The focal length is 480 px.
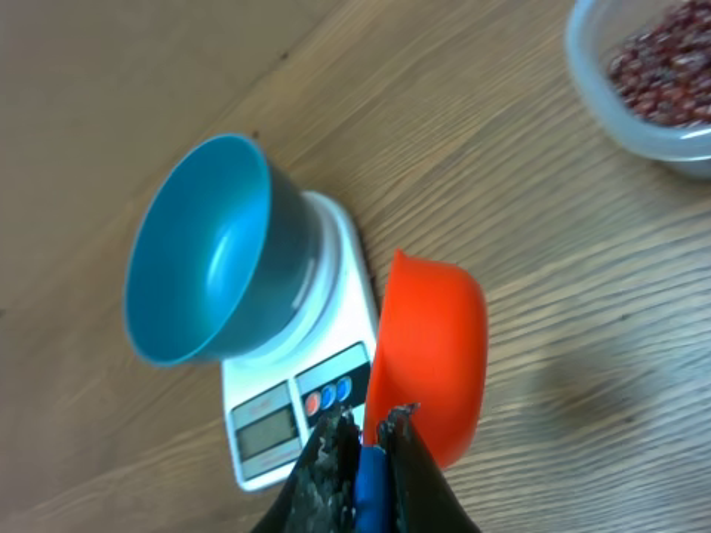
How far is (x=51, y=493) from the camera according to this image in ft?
1.916

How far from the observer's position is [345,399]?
1.056 ft

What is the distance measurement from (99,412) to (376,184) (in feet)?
1.407

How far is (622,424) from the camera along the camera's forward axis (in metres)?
0.230

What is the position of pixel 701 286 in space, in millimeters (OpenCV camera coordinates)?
(169, 10, 225)

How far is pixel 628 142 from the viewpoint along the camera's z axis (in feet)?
0.662

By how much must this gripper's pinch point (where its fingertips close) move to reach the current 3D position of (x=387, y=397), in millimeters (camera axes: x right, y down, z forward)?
(3, -4, 18)

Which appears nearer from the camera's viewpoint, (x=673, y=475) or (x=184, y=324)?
(x=673, y=475)

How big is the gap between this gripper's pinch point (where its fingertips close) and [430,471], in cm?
2.7

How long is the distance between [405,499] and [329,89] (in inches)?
17.88

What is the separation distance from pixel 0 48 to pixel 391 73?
1.294ft

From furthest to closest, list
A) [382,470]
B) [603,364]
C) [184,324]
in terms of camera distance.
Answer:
[184,324] → [603,364] → [382,470]

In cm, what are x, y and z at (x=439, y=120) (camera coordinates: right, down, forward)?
(6.5, -11.2, 36.6)

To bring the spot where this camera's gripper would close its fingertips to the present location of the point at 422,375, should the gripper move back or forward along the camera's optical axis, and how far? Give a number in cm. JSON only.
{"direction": "forward", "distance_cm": 2.3}

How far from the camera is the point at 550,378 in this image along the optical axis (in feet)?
0.848

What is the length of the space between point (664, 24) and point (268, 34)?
15.80 inches

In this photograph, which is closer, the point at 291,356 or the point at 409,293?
the point at 409,293

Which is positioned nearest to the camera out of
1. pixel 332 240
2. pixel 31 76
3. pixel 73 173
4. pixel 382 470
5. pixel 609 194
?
pixel 382 470

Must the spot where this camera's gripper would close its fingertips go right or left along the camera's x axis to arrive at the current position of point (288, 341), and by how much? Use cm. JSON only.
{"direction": "left", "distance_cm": 5.2}

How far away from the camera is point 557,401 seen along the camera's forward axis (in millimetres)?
253

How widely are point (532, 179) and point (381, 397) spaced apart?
0.233 meters

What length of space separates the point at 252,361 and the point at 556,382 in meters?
0.212

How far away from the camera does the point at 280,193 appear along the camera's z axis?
1.008 ft

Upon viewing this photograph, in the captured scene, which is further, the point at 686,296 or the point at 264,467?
the point at 264,467

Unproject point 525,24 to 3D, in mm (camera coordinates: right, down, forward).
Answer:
(123, -176, 340)

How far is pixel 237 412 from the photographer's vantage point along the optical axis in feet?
1.247

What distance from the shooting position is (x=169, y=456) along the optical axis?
457 millimetres
